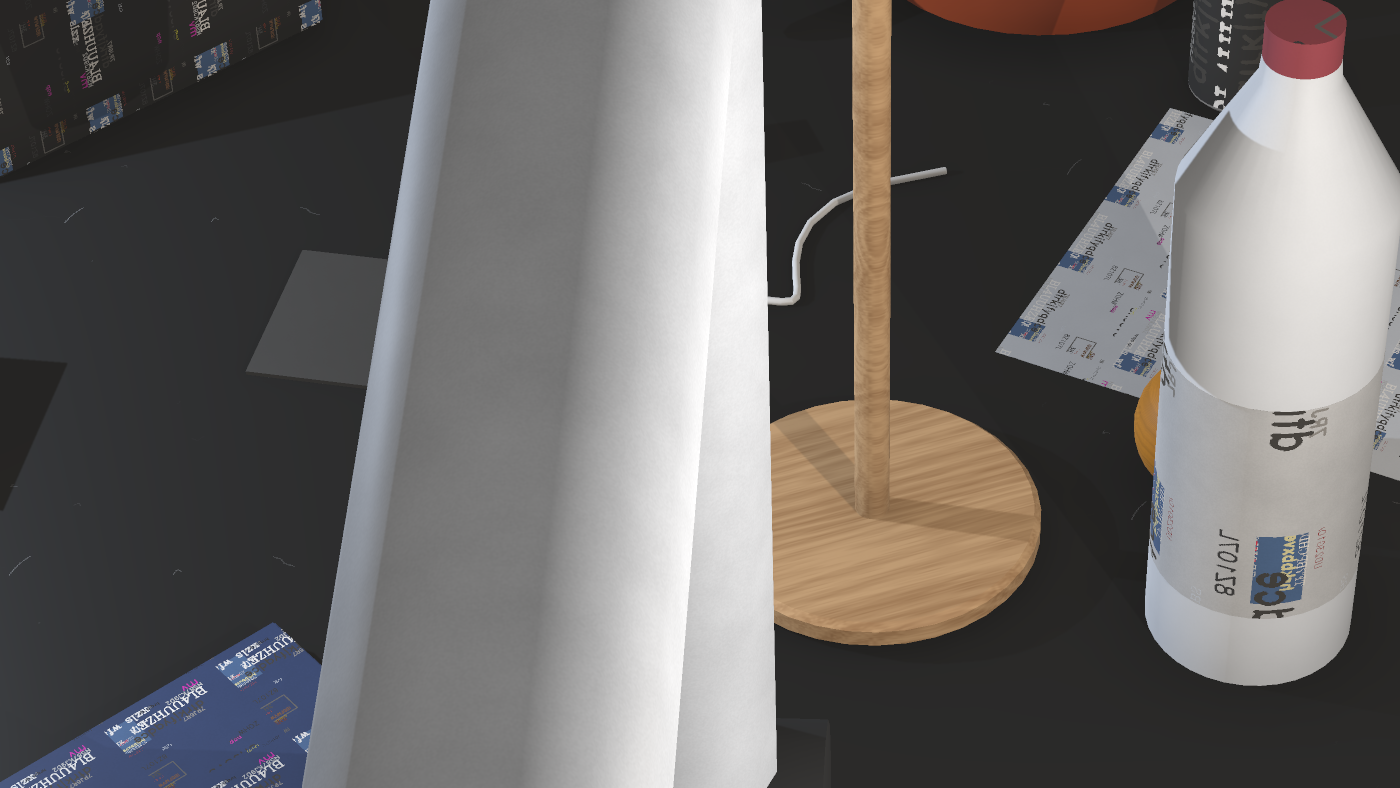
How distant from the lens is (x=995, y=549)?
5.028 feet

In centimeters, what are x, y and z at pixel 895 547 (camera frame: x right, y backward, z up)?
(8.5, -153.6, -6.7)

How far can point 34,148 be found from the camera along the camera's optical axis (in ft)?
5.841

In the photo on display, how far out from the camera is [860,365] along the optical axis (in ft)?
4.897

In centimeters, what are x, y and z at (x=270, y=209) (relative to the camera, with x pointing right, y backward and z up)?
(-21.3, -175.0, 9.2)

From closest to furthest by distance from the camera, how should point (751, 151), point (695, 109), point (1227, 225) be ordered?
point (695, 109) → point (751, 151) → point (1227, 225)

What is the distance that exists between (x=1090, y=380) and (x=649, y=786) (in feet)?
3.159

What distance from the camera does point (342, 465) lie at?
1.608m

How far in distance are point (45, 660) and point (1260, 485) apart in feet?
1.719

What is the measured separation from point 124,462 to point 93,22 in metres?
0.267

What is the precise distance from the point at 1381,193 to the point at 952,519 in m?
0.286

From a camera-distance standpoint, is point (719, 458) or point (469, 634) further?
point (719, 458)

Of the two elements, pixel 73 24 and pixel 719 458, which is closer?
pixel 719 458

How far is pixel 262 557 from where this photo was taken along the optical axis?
1.564m

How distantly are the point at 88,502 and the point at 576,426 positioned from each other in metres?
0.900

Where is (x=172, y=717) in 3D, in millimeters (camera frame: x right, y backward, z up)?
(-221, -1477, -135)

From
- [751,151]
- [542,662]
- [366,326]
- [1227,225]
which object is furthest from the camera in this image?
[366,326]

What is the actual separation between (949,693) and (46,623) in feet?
1.293

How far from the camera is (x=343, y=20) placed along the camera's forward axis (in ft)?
6.130

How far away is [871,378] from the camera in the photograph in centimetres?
149.5

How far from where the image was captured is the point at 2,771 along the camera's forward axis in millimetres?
1473

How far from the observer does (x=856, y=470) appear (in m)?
1.536
